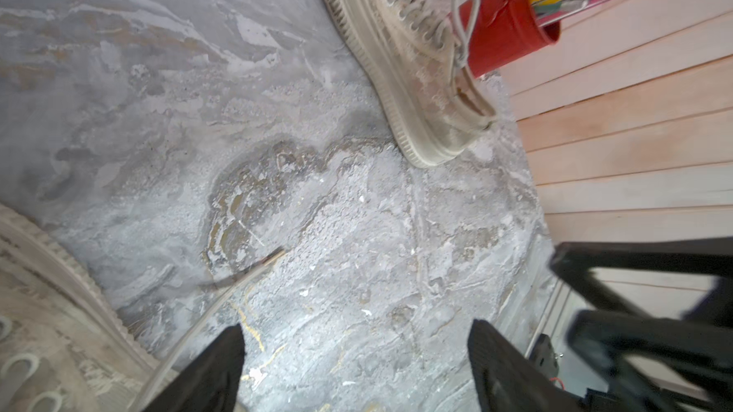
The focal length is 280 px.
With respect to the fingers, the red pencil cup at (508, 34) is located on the right.
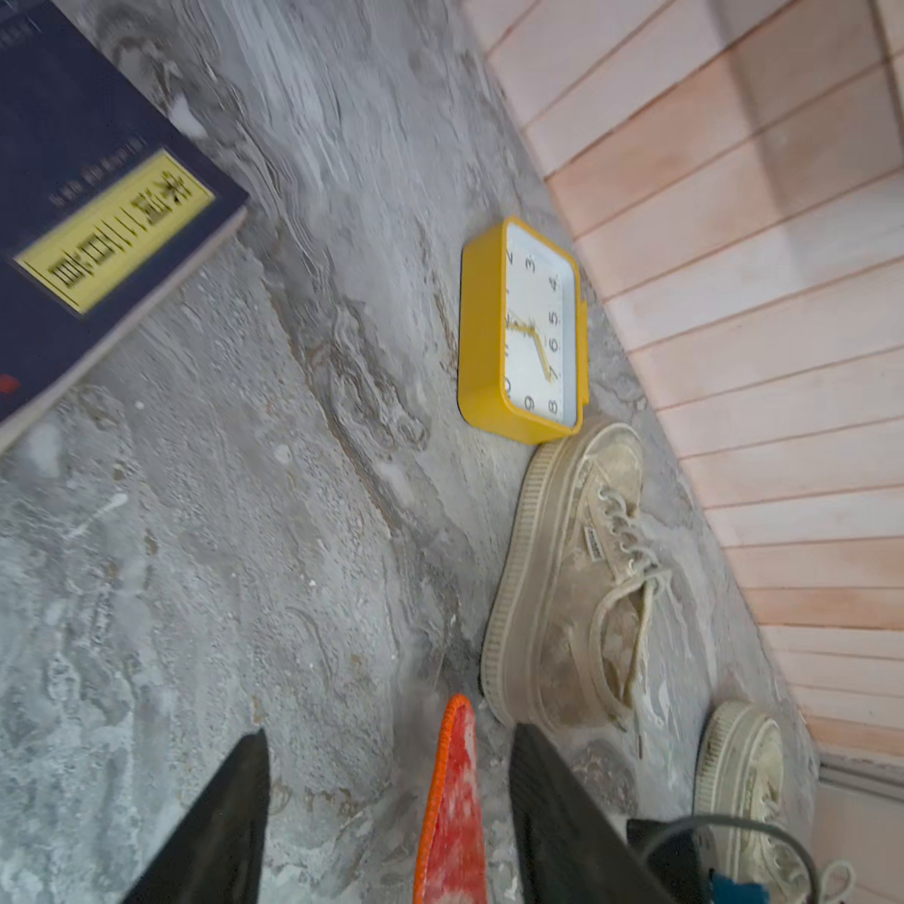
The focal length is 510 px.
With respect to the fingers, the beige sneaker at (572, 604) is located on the right.
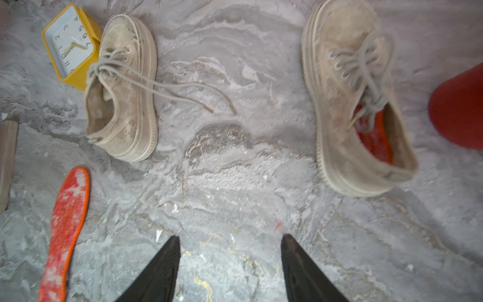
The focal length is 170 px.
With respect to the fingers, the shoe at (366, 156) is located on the right.
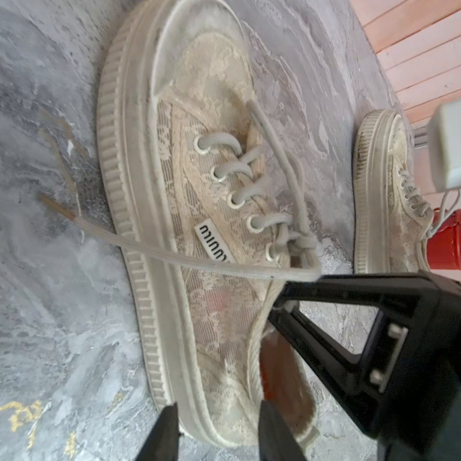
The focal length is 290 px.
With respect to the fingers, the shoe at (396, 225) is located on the right.
